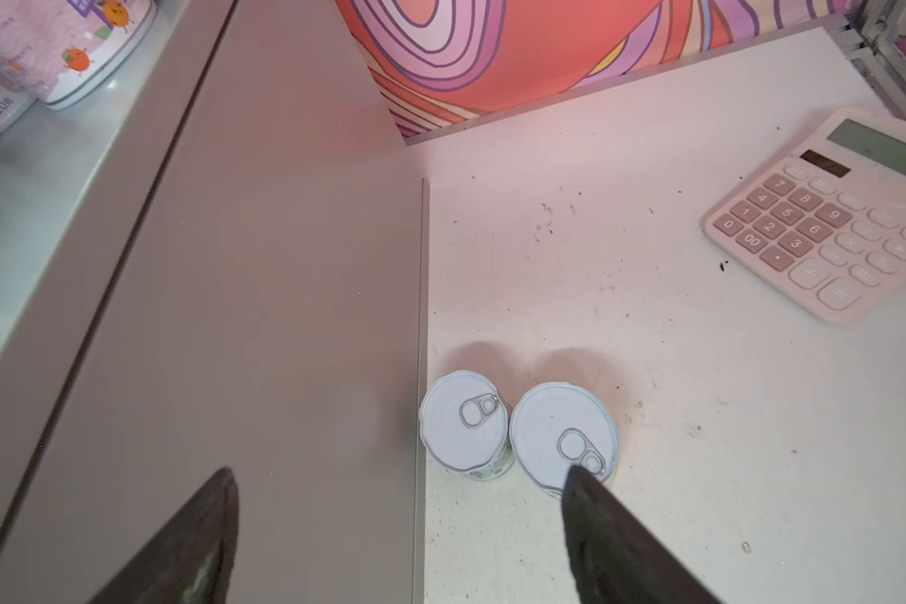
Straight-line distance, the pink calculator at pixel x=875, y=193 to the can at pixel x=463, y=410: 37 centimeters.
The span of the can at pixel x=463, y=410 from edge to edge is 7 centimeters.
